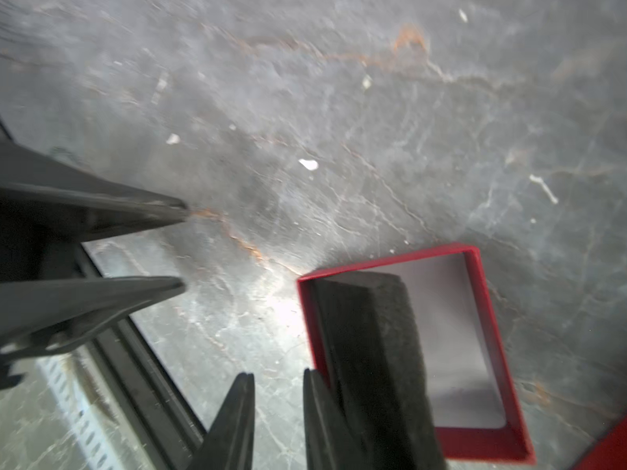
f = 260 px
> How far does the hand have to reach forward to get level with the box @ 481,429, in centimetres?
1.5 cm.
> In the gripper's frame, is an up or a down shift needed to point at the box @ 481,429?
Down.
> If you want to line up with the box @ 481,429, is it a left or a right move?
Right.
